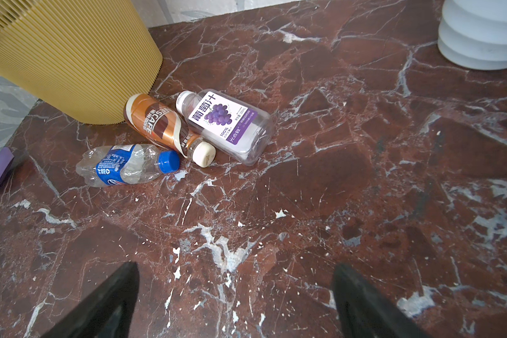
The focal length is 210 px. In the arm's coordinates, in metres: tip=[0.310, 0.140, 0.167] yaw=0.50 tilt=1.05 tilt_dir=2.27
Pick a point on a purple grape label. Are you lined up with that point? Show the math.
Purple grape label: pixel (249, 116)
Where the gripper would land if lowered vertically: (279, 281)
Error right in the image ≈ -0.010 m
Error up in the image ≈ 0.174 m
Image right, in the arm's axes = (cos(yaw), sin(yaw)) = (cos(0.50), sin(0.50)) = (0.878, 0.479)
Image up, in the arm's axes = (-sin(yaw), cos(yaw)) = (-0.479, 0.878)
Move = error right × image right + error up × image up = -0.010 × (0.878, 0.479) + 0.174 × (-0.479, 0.878) = (-0.092, 0.148) m
Goal = tip + move = (0.310, 0.140) + (-0.092, 0.148) = (0.218, 0.288) m
Length of the move = √((-0.092)² + 0.148²) = 0.174 m
Lined up (within 0.02 m)? 0.174 ≥ 0.02, so no
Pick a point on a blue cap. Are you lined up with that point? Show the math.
Blue cap: pixel (169, 157)
Where the gripper would land if lowered vertically: (279, 281)
Error right in the image ≈ -0.133 m
Error up in the image ≈ 0.147 m
Image right, in the arm's axes = (cos(yaw), sin(yaw)) = (cos(0.50), sin(0.50)) = (0.878, 0.479)
Image up, in the arm's axes = (-sin(yaw), cos(yaw)) = (-0.479, 0.878)
Move = error right × image right + error up × image up = -0.133 × (0.878, 0.479) + 0.147 × (-0.479, 0.878) = (-0.187, 0.065) m
Goal = tip + move = (0.310, 0.140) + (-0.187, 0.065) = (0.123, 0.205) m
Length of the move = √((-0.187)² + 0.065²) = 0.198 m
Lined up (within 0.02 m)? 0.198 ≥ 0.02, so no
